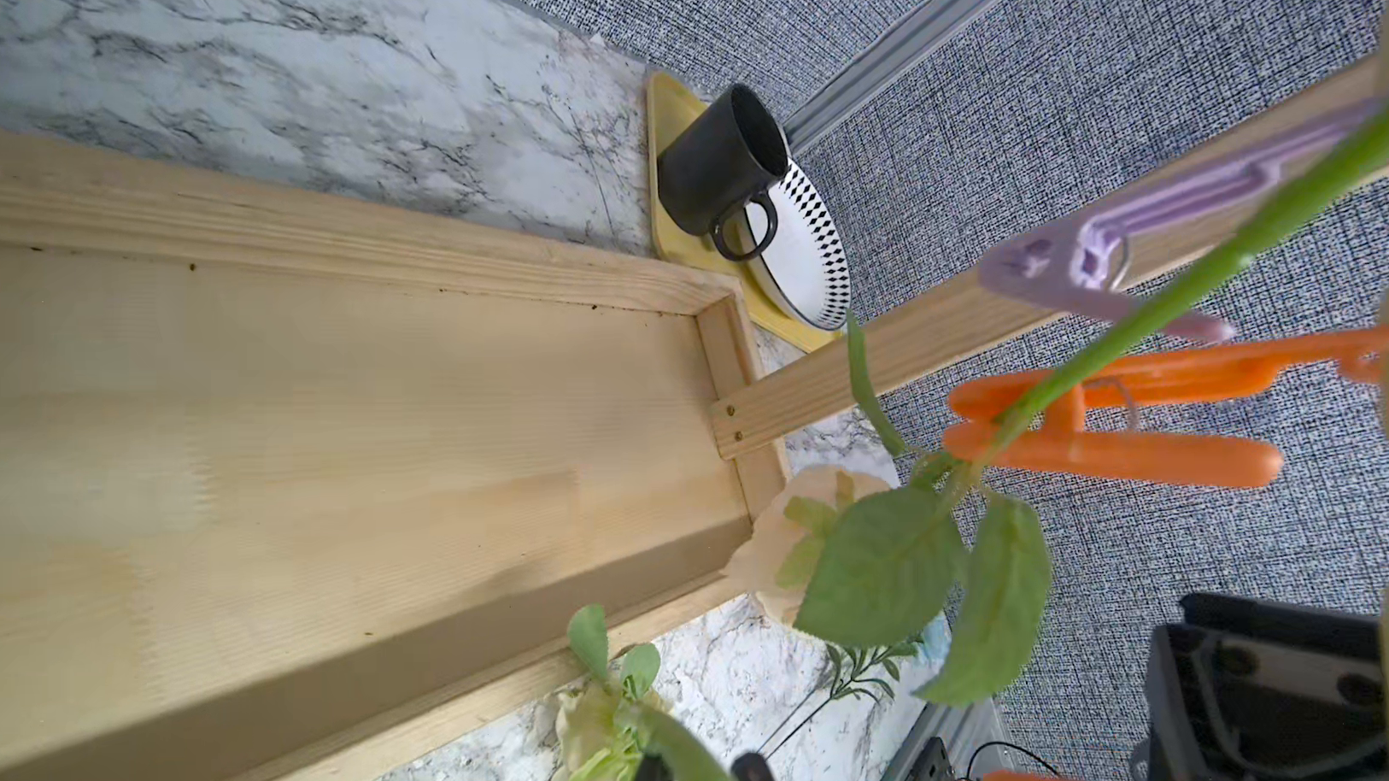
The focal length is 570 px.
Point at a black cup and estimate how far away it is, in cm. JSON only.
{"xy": [723, 161], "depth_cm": 47.4}
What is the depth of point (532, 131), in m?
0.432
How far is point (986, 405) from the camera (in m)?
0.123
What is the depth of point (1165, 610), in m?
0.663
